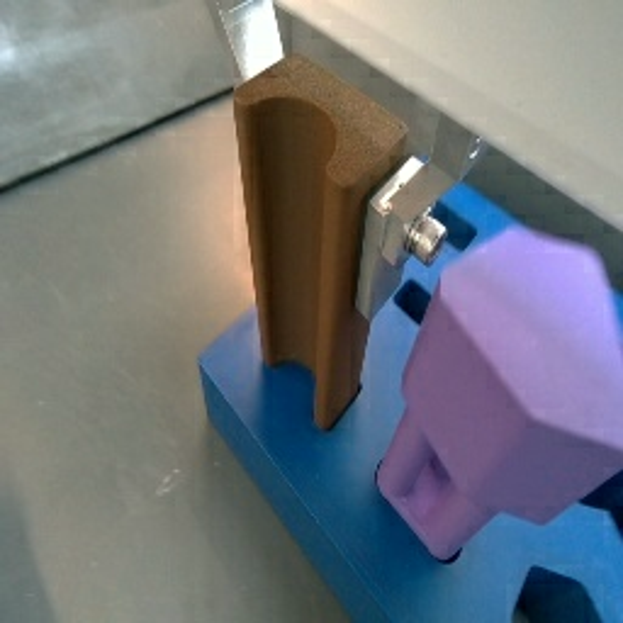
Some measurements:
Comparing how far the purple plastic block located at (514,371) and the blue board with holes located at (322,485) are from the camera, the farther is the blue board with holes.
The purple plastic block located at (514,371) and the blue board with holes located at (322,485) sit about 106 mm from each other.
